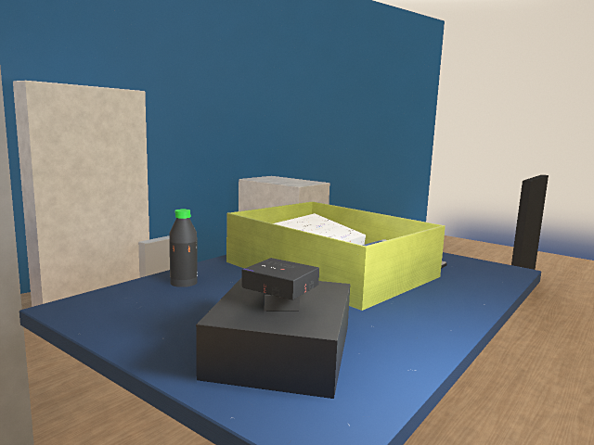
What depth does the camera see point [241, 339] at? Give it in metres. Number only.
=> 0.588
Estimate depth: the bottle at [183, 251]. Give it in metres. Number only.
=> 0.939
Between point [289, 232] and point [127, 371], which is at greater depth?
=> point [289, 232]
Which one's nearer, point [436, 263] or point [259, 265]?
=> point [259, 265]
